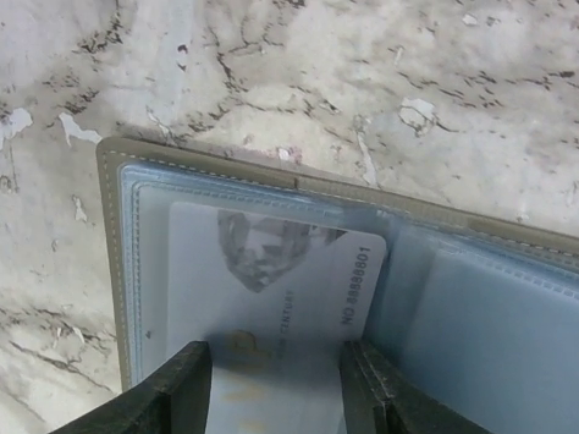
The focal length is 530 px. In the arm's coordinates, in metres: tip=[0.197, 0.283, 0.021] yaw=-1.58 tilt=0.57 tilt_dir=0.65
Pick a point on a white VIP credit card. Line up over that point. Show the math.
White VIP credit card: at (270, 276)
Where the gripper would land: (278, 351)
Offset right in the image ~ -0.001 m
Offset up in the image ~ 0.024 m
Image right, in the arm's axes = (cos(yaw), sin(yaw)) = (cos(-1.58), sin(-1.58)) = (-0.009, -1.000)
Image up, in the arm's axes = (-sin(yaw), cos(yaw)) = (1.000, -0.009)
Move = offset right * image right + offset up * image up = -0.001 * (-0.009, -1.000) + 0.024 * (1.000, -0.009) = (0.024, 0.001) m
New position = tip + move = (0.197, 0.283) + (0.024, 0.001) = (0.221, 0.284) m
Distance to move = sqrt(0.024**2 + 0.001**2) = 0.024 m
Lined up before the move (within 0.02 m)? 0.024 >= 0.02, so no
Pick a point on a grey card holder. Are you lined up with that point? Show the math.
Grey card holder: at (558, 331)
Where the gripper would land: (278, 351)
Offset right in the image ~ 0.069 m
Offset up in the image ~ 0.021 m
Image right, in the arm's axes = (cos(yaw), sin(yaw)) = (cos(-1.58), sin(-1.58)) = (-0.009, -1.000)
Image up, in the arm's axes = (-sin(yaw), cos(yaw)) = (1.000, -0.009)
Move = offset right * image right + offset up * image up = 0.069 * (-0.009, -1.000) + 0.021 * (1.000, -0.009) = (0.020, -0.069) m
New position = tip + move = (0.197, 0.283) + (0.020, -0.069) = (0.217, 0.214) m
Distance to move = sqrt(0.020**2 + (-0.069)**2) = 0.072 m
Lined up (within 0.02 m)? 0.072 >= 0.02, so no
